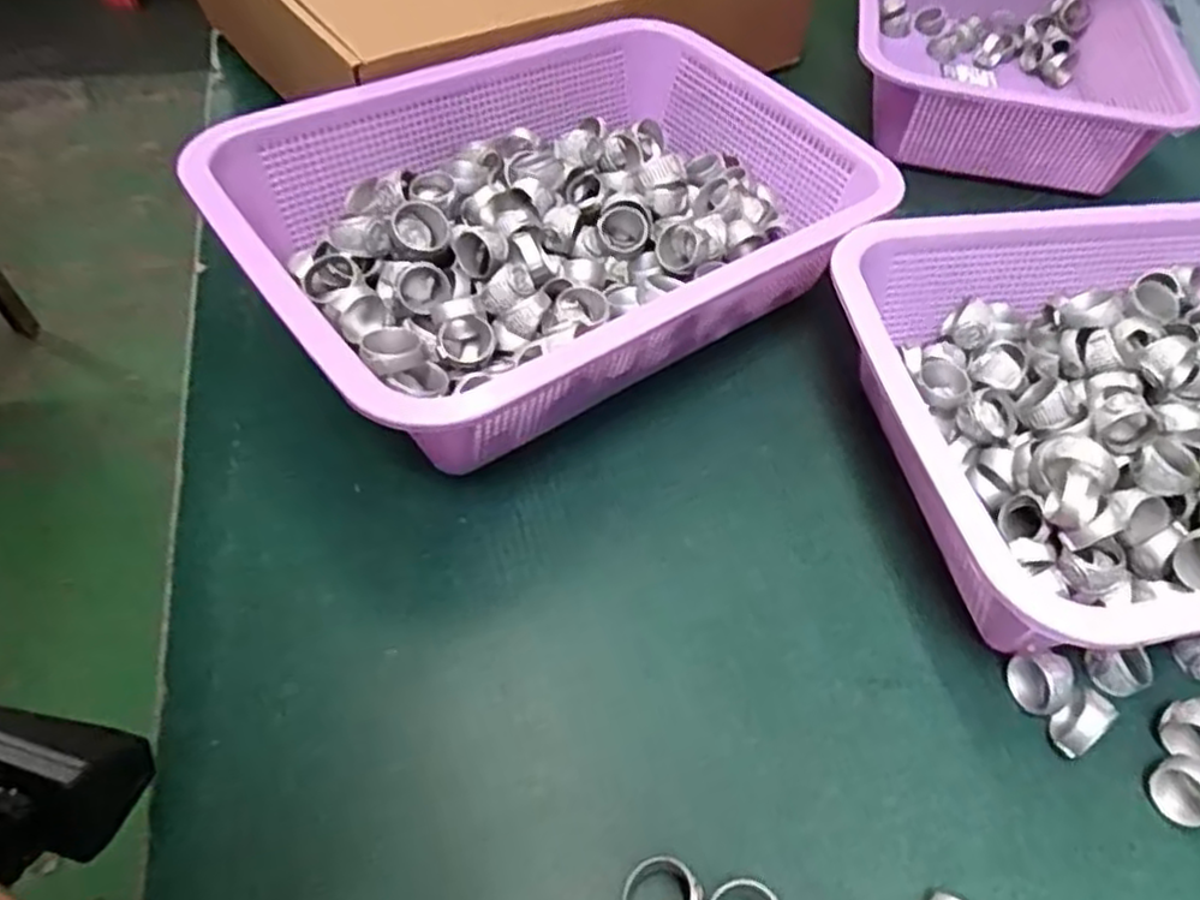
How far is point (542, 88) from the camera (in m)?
0.392
